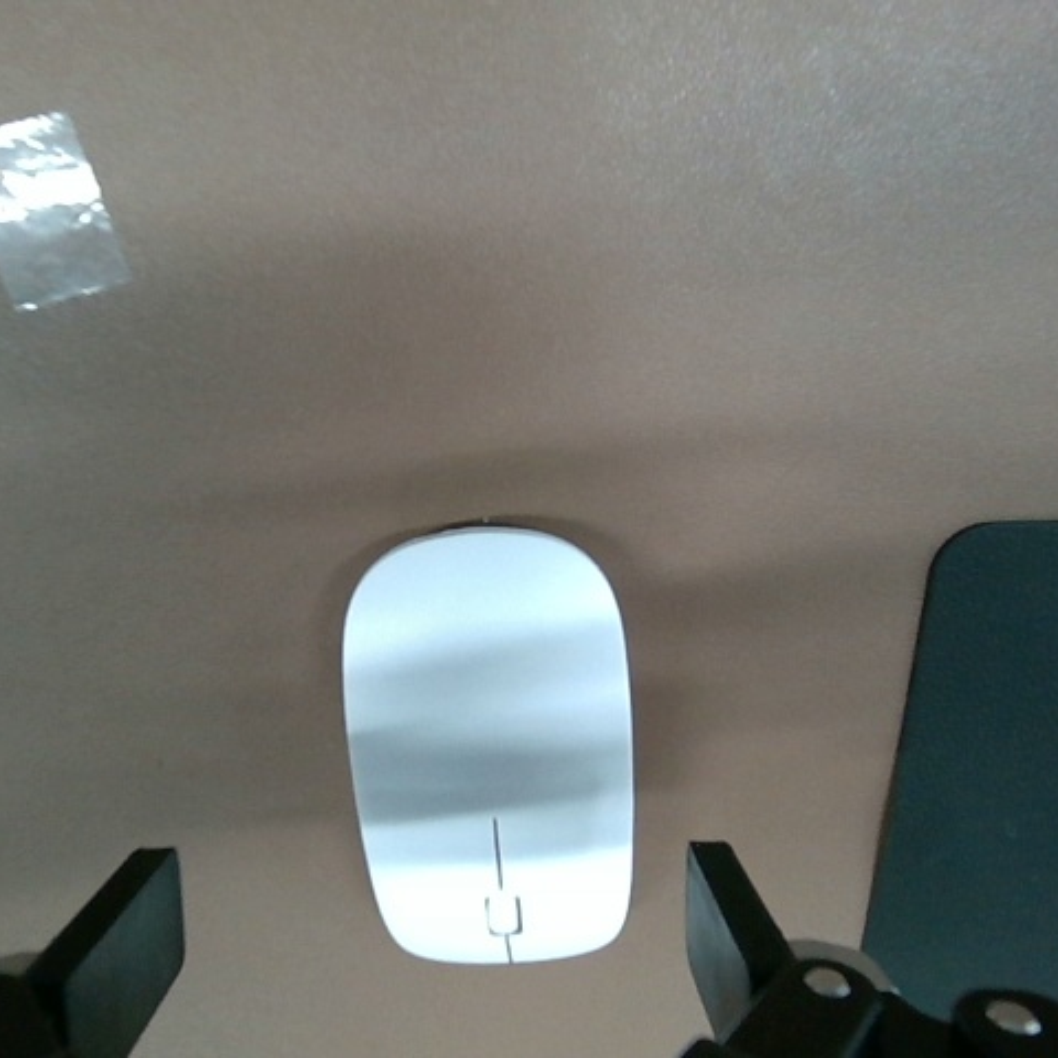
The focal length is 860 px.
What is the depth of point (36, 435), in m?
0.17
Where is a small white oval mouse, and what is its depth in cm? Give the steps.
Location: (488, 750)
Opposite edges: (349, 756), (630, 735)
Size in pixels = √((630 − 349)² + (756 − 735)²) = 282 px
True size ≈ 6.0 cm
Depth = focal length × true size / size in pixels = 860 × 6.0 / 282 = 18.3 cm
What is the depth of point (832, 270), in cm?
16.0
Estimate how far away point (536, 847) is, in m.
0.19
